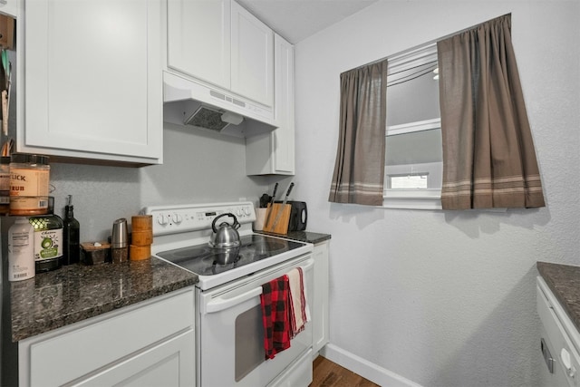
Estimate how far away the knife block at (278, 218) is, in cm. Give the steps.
Opposite edges: (279, 202), (274, 234)
Real size ~ 25.4 cm
Size in the image = sqrt((279 - 274)**2 + (234 - 202)**2) = 32 px
Focal length ~ 240 px
Distance from the camera = focal length * real size / size in the image = 240 * 25.4 / 32 = 190.5 cm
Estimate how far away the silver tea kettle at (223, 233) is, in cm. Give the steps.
Opposite edges: (225, 212), (225, 248)
Real size ~ 21.6 cm
Size in the image = 248 - 212 = 36 px
Distance from the camera = focal length * real size / size in the image = 240 * 21.6 / 36 = 144.0 cm
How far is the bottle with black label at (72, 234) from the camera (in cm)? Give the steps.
Opposite edges: (71, 195), (70, 264)
Real size ~ 32.1 cm
Size in the image = sqrt((71 - 70)**2 + (264 - 195)**2) = 69 px
Distance from the camera = focal length * real size / size in the image = 240 * 32.1 / 69 = 111.7 cm
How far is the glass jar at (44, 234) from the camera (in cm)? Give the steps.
Opposite edges: (48, 197), (57, 268)
Real size ~ 30.5 cm
Size in the image = sqrt((57 - 48)**2 + (268 - 197)**2) = 72 px
Distance from the camera = focal length * real size / size in the image = 240 * 30.5 / 72 = 101.7 cm
